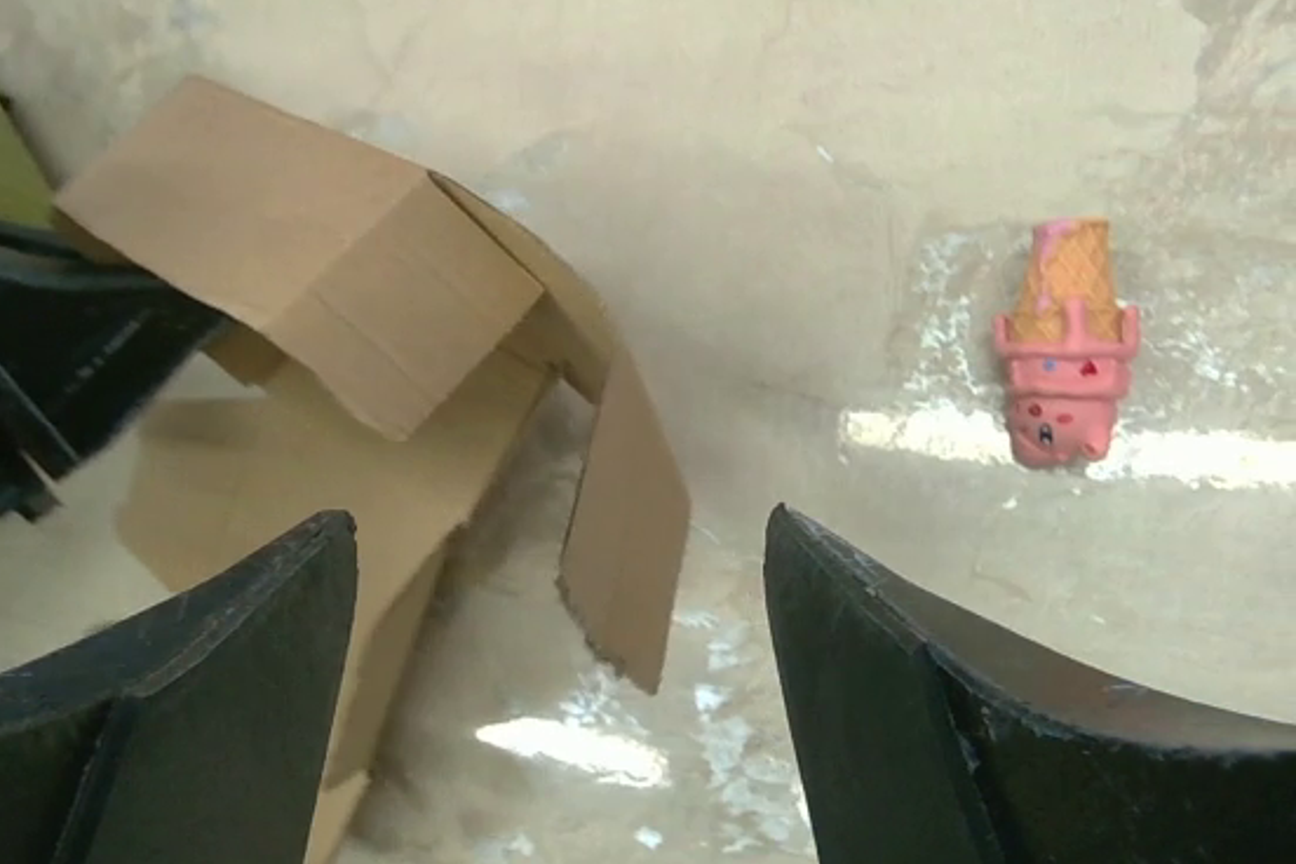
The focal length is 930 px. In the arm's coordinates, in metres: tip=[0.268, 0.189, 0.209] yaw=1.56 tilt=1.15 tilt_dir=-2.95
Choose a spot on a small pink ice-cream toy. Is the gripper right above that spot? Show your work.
Small pink ice-cream toy: at (1069, 343)
Going straight down, the gripper lands at: (788, 584)
Error right in the image ≈ 0.091 m
Error up in the image ≈ 0.064 m
Image right, in the arm's axes = (cos(yaw), sin(yaw)) = (cos(1.56), sin(1.56)) = (0.011, 1.000)
Image up, in the arm's axes = (-sin(yaw), cos(yaw)) = (-1.000, 0.011)
Move = error right × image right + error up × image up = 0.091 × (0.011, 1.000) + 0.064 × (-1.000, 0.011) = (-0.063, 0.092) m
Target = tip + move = (0.268, 0.189) + (-0.063, 0.092) = (0.205, 0.281) m
Length of the move = √((-0.063)² + 0.092²) = 0.112 m
Lined up (within 0.02 m)? 0.112 ≥ 0.02, so no
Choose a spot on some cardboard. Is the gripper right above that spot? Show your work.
Cardboard: at (412, 327)
Going straight down, the gripper lands at: (788, 584)
Error right in the image ≈ -0.053 m
Error up in the image ≈ 0.051 m
Image right, in the arm's axes = (cos(yaw), sin(yaw)) = (cos(1.56), sin(1.56)) = (0.011, 1.000)
Image up, in the arm's axes = (-sin(yaw), cos(yaw)) = (-1.000, 0.011)
Move = error right × image right + error up × image up = -0.053 × (0.011, 1.000) + 0.051 × (-1.000, 0.011) = (-0.052, -0.052) m
Target = tip + move = (0.268, 0.189) + (-0.052, -0.052) = (0.216, 0.137) m
Length of the move = √((-0.052)² + (-0.052)²) = 0.074 m
Lined up (within 0.02 m)? 0.074 ≥ 0.02, so no
